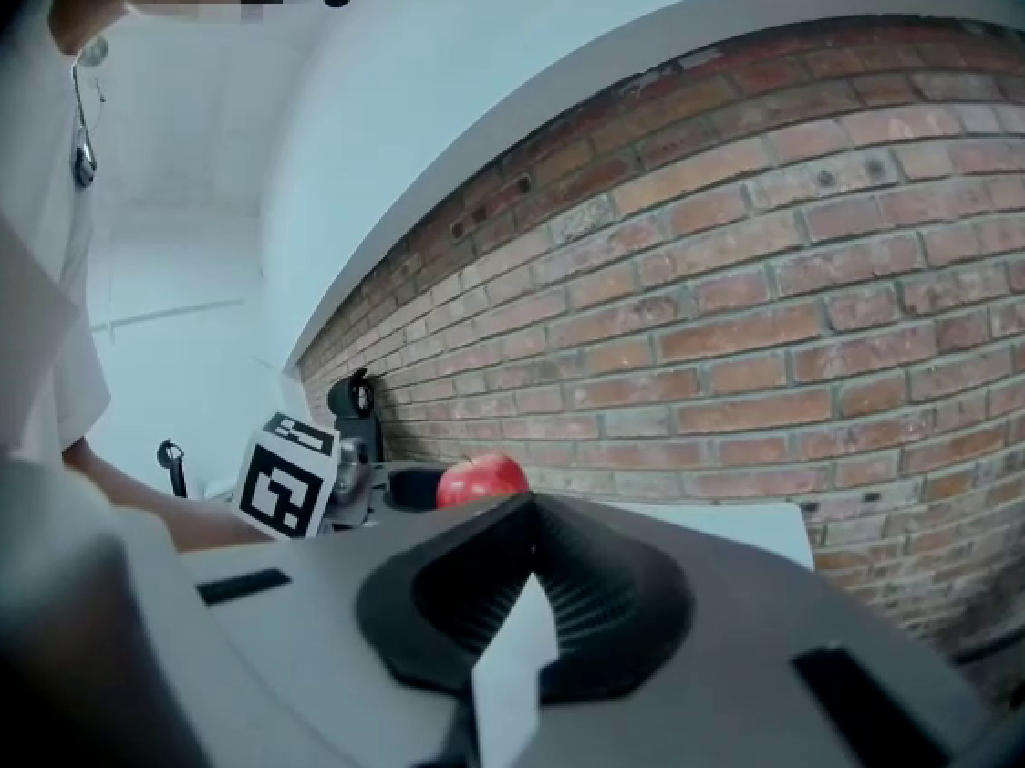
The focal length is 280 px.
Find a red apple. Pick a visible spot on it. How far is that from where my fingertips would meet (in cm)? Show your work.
Where the fingertips would meet: pixel (531, 493), depth ≈ 10.7 cm
Red apple: pixel (489, 477), depth ≈ 21.1 cm
Forward = object depth - fingertip depth = 21.1 - 10.7 = 10.4 cm
Right of the fingertips ≈ -4.1 cm
Down from the fingertips ≈ 3.9 cm
Straight-line distance = √(forward² + right² + down²) = √(10.4² + (-4.1)² + 3.9²) = 11.8 cm
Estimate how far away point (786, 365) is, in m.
0.304
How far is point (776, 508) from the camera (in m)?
0.321
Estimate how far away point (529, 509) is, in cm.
10.1
